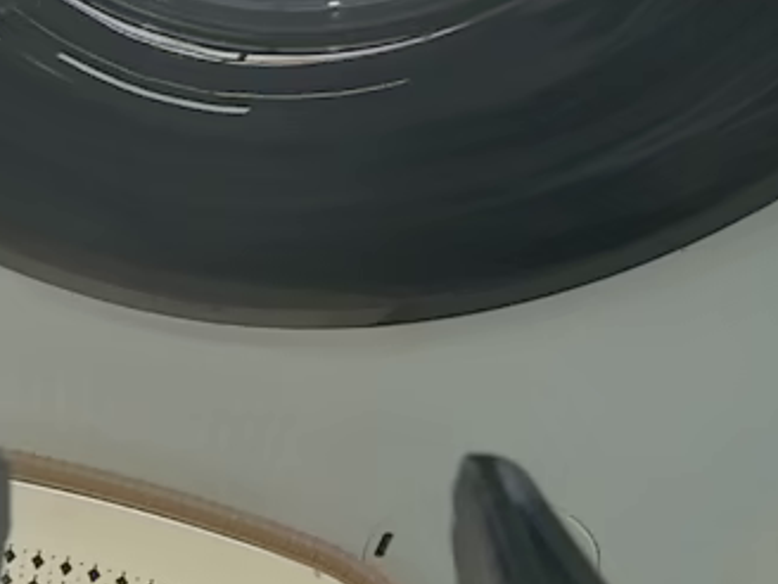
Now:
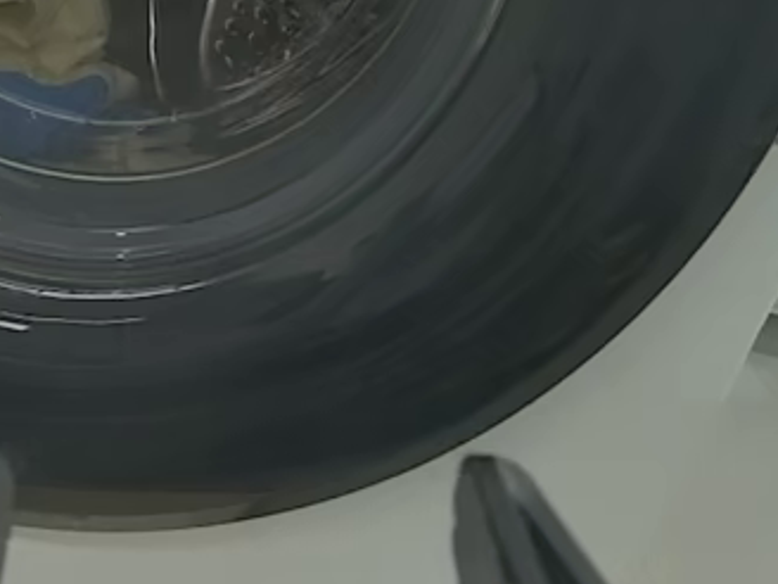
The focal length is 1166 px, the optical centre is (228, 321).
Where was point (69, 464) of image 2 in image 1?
[205, 249]
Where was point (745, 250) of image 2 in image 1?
out of view
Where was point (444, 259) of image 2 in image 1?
[690, 38]
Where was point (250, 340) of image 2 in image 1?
[440, 126]
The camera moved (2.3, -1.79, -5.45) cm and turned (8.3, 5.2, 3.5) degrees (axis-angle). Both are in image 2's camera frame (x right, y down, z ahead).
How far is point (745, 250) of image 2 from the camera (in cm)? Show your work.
Same point in image 1: out of view, so can't triangulate
Depth: about 43.6 cm
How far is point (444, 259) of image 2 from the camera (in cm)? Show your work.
Same point in image 1: (690, 38)
Lens distortion: small
With the camera's turn undone = (690, 38) rotated by (-8.3, -5.2, -3.5) degrees = (550, 195)
Parallax in x = 550 - 444 = 106 px
Pixels from centre = 550 - 228 = 322 px
Depth = (focal length * move right - pixels from centre * move ahead) / parallax = (1166 * 2.3 - 322 * (-5.45)) / 106 = (2681.8 - (-1754.9)) / 106 = 4436.7 / 106 = 41.9 cm
